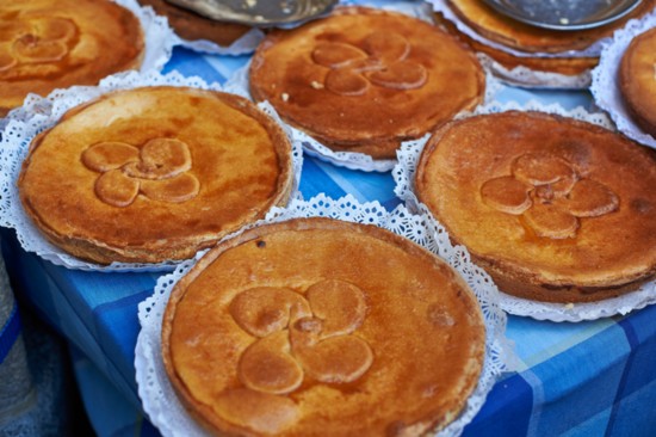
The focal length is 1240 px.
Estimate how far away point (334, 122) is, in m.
1.199
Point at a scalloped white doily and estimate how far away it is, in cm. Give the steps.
Pixel: (329, 153)
Opposite edges: (227, 88), (492, 100)
Span in the image = √((492 - 227)² + (100 - 88)²) = 265 px
True span ≈ 25.2 cm
Distance = focal length × true span / span in the image = 1240 × 25.2 / 265 = 117.9 cm
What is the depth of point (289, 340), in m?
0.982
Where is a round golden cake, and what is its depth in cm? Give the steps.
Pixel: (154, 174)
Opposite edges: (20, 196), (290, 151)
Span in the image = √((290 - 20)² + (196 - 151)²) = 274 px
True span ≈ 24.7 cm
Distance = focal length × true span / span in the image = 1240 × 24.7 / 274 = 111.8 cm
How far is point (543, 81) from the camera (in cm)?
130.5
